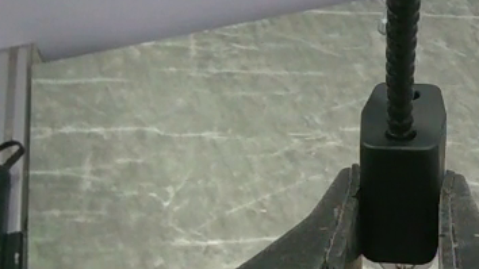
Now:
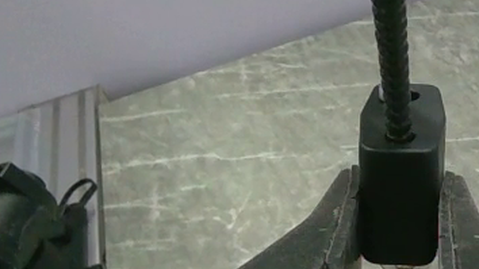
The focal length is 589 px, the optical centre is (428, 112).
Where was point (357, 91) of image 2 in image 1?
[310, 79]
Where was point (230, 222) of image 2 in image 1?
[167, 199]
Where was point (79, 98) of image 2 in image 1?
[10, 55]
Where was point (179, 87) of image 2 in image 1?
[122, 55]
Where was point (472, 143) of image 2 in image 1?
hidden
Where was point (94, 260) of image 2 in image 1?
[14, 227]
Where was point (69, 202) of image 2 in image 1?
out of view
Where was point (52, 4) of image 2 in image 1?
out of view
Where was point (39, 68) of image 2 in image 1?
out of view
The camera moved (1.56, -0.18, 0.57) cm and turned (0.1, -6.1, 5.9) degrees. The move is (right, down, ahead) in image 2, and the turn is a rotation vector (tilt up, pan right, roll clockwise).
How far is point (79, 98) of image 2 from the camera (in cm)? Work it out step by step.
Match in image 1: (10, 55)
Lens distortion: too large to triangulate
Estimated depth ≈ 73.0 cm
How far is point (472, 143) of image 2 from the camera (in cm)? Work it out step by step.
Match in image 1: hidden, so can't triangulate
Estimated depth ≈ 62.9 cm
